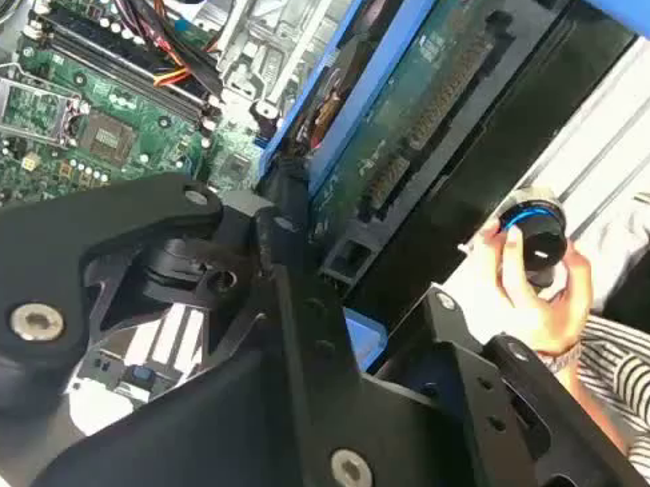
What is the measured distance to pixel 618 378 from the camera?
2.603ft

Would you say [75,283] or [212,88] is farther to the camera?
[212,88]

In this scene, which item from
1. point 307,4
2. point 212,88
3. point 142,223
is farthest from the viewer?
point 307,4

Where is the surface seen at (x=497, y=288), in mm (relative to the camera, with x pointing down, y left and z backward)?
(41, -154, -483)

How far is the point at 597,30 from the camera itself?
0.095m

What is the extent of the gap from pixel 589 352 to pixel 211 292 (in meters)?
0.873

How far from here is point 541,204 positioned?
49.4 cm

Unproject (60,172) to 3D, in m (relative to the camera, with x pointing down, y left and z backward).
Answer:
(-0.065, 0.241, -0.471)

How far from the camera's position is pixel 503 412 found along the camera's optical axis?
0.087 m

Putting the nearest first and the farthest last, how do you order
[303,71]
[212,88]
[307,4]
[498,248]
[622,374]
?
[212,88], [307,4], [303,71], [498,248], [622,374]

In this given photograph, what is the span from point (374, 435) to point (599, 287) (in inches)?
32.15

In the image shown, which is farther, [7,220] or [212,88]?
[212,88]

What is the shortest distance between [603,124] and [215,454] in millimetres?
507

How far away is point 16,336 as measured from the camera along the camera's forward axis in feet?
0.197

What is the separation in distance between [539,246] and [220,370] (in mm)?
459

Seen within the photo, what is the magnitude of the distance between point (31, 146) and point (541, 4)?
0.473 m

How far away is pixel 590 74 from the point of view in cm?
10.0

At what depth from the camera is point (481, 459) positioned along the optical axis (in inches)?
2.92

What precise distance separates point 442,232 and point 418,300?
0.017m

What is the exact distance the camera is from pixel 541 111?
0.341 feet

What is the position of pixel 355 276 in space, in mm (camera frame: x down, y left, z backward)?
(8, -7, -122)

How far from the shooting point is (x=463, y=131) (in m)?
0.106

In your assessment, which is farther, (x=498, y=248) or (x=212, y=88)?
(x=498, y=248)
